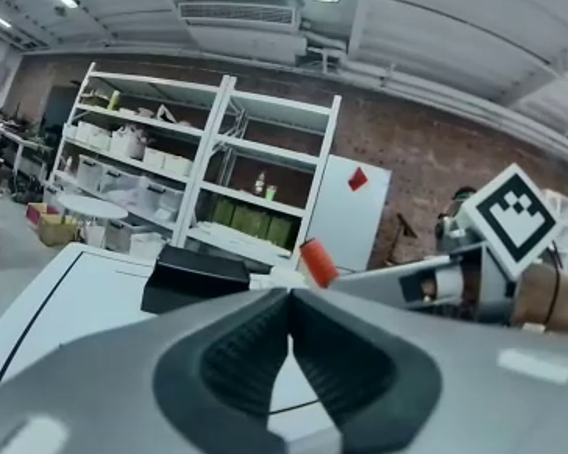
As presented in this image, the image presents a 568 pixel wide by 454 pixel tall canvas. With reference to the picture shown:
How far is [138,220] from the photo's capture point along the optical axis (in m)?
2.148

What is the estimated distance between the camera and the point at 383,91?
6.854 ft

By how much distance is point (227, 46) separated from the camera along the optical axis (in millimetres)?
2100

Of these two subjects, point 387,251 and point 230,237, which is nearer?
point 230,237

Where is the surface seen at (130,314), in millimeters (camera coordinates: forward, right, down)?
(437, -309, 191)

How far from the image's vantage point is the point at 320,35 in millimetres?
1988

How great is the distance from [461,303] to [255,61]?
112.52 inches

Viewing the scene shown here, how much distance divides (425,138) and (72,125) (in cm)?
403.4

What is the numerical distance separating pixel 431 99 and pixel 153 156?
2.878 m

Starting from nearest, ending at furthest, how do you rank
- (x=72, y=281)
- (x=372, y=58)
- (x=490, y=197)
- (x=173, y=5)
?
(x=490, y=197), (x=72, y=281), (x=173, y=5), (x=372, y=58)

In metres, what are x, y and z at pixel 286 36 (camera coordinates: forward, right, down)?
(1.757, 0.024, -1.778)

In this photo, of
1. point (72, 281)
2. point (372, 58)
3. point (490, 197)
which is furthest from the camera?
point (372, 58)

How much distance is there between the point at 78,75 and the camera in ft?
8.848

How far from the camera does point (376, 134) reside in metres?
2.309

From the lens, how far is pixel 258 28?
178.0 centimetres

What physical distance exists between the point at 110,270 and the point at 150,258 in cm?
158.5

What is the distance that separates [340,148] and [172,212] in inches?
70.28

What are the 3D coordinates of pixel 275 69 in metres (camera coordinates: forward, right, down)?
(2.351, -0.102, -1.833)

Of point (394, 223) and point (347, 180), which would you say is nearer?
point (347, 180)

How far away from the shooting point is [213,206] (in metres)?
2.438

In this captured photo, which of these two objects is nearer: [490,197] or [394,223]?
[490,197]

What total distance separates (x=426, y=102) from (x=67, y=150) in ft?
14.460

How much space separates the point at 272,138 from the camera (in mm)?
2405
